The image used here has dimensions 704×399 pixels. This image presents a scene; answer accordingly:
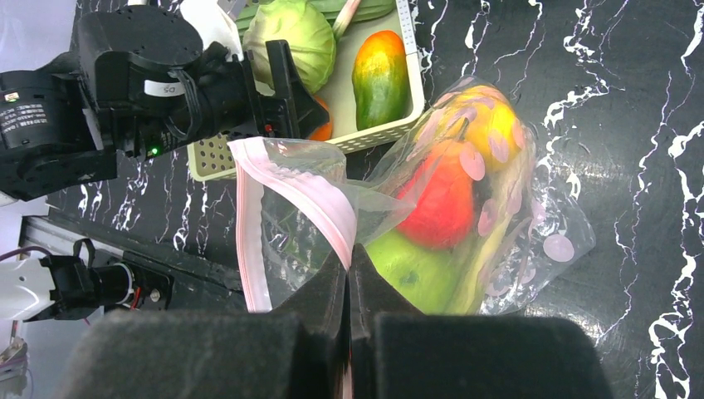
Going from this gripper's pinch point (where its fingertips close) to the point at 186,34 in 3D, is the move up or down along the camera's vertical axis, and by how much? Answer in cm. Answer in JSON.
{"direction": "up", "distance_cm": 13.9}

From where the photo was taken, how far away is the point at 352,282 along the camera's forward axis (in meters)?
0.102

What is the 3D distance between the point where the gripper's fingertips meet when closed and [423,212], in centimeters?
11.1

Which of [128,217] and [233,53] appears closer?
[233,53]

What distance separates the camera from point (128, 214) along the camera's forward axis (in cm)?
61.0

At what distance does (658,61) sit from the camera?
0.333 m

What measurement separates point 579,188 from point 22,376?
1022 millimetres

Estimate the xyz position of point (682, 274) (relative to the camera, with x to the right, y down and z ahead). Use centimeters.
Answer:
(29.7, 6.4, 32.0)

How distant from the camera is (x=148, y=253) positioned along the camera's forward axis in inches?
23.17

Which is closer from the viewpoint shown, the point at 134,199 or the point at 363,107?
the point at 363,107

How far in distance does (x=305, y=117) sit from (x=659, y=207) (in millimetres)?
351

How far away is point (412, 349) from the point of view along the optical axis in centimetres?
3.2

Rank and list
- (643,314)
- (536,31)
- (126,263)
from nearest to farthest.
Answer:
(643,314) → (536,31) → (126,263)

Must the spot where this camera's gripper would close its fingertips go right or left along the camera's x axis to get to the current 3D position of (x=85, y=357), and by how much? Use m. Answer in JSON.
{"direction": "left", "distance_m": 0.022}

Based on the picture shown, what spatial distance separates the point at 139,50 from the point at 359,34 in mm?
284

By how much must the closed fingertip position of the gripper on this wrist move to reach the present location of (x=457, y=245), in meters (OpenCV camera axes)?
(0.077, 0.011, 0.110)

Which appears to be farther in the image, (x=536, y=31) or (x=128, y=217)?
(x=128, y=217)

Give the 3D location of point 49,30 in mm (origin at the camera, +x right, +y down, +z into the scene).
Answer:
(-586, -333, 688)

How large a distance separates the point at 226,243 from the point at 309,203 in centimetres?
43.6

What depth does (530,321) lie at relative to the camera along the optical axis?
0.034m

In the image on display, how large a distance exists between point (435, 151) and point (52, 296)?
1.677 ft

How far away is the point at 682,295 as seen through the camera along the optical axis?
1.050 ft

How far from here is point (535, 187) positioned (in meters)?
0.369

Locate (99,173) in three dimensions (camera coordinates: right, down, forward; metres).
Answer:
(-0.197, -0.023, 0.276)

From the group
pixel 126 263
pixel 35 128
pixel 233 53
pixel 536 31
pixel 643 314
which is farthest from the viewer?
pixel 126 263

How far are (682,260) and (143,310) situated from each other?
0.698 meters

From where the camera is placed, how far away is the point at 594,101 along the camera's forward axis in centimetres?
35.2
